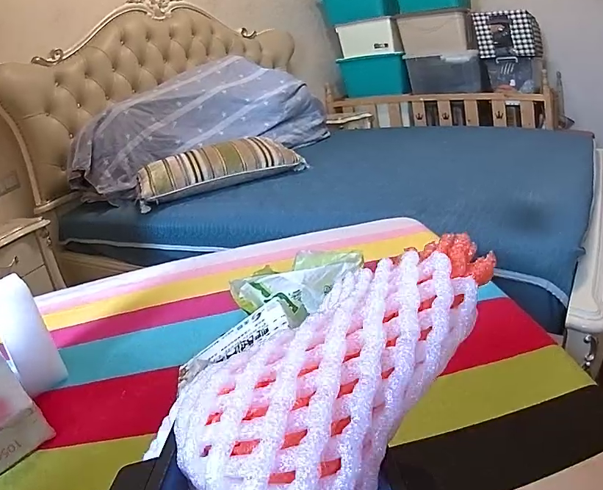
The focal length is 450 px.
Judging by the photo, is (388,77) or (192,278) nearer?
(192,278)

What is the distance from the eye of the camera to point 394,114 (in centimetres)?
342.3

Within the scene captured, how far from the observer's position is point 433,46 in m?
3.048

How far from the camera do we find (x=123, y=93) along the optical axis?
210.2 centimetres

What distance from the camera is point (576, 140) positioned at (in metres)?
1.656

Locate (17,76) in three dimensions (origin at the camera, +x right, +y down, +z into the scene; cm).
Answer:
(-124.1, -81.8, 165.2)

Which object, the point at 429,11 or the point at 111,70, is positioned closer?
the point at 111,70

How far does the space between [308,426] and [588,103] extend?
4.143 meters

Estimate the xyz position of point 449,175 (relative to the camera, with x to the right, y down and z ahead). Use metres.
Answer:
(0.403, -0.198, 1.195)

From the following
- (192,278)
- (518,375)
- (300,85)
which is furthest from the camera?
(300,85)

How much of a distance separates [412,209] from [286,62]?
7.888 ft

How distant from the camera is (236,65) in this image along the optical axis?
85.55 inches

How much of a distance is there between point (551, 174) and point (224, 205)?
3.053ft

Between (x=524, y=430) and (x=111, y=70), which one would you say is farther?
(x=111, y=70)

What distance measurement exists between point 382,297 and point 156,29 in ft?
8.484

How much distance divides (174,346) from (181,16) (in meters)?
2.565

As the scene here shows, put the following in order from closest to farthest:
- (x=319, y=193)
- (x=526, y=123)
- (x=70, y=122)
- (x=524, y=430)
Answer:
(x=524, y=430)
(x=319, y=193)
(x=70, y=122)
(x=526, y=123)

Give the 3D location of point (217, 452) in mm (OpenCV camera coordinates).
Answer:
(-18, 43, 88)

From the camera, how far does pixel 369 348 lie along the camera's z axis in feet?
0.315

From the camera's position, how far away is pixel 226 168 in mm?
1451

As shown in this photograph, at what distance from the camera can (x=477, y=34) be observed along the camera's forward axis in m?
2.802

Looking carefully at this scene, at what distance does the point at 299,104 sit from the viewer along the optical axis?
7.404ft

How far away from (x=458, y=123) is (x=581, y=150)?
1745 mm
